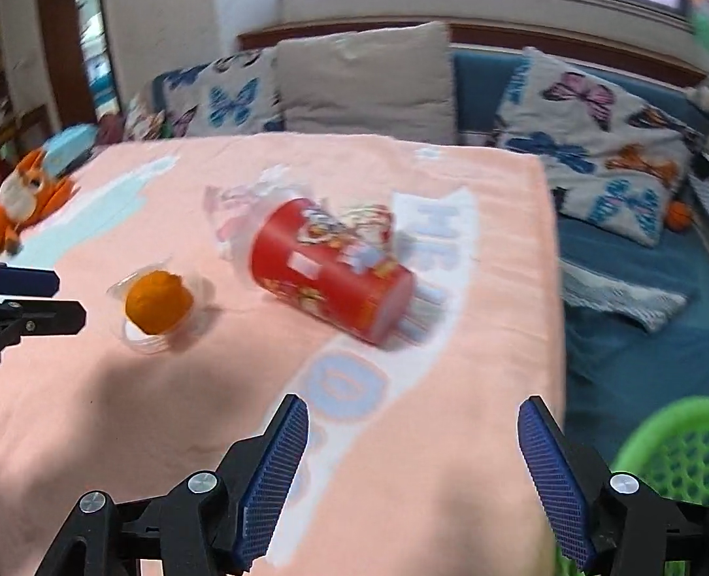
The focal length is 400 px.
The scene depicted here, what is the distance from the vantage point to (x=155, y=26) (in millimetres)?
1472

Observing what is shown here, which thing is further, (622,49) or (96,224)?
(622,49)

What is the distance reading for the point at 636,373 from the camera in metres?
0.541

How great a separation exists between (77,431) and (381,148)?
19.39 inches

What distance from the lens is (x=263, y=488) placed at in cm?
8.1

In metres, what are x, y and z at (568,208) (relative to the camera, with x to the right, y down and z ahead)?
(0.539, -0.208, 0.913)

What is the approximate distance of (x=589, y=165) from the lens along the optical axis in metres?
0.910

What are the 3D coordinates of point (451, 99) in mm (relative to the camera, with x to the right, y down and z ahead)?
(275, -568, 1088)

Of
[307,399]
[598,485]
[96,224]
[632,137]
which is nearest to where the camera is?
[598,485]

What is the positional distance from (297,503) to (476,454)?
4.14 inches

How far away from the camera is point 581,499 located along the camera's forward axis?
0.211 ft

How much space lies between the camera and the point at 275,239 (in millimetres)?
274

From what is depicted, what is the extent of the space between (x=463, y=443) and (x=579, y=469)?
15.2cm

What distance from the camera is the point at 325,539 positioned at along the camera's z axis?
18.3 cm

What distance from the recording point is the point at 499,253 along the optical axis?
0.347m

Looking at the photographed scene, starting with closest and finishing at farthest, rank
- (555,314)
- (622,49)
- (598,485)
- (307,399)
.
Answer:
(598,485), (307,399), (555,314), (622,49)

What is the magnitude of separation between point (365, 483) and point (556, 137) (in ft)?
3.488

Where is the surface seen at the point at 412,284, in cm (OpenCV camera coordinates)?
(4.0, -0.2, 27.4)

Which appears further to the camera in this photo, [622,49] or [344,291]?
[622,49]

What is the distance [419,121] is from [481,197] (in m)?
0.787

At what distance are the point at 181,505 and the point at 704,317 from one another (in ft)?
3.049

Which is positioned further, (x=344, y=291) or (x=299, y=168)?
(x=299, y=168)

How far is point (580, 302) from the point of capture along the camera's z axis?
2.233 ft
